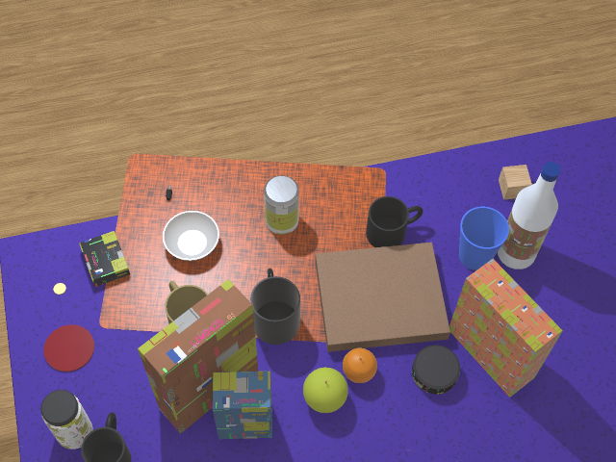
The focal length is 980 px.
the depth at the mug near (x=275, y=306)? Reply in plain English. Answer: It's 1.87 metres away.
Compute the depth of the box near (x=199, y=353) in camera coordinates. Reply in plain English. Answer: It's about 1.54 metres away.
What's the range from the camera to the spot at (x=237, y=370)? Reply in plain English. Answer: The spot at (x=237, y=370) sits about 1.72 metres away.
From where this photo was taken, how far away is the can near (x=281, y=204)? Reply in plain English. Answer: Its depth is about 1.84 metres.
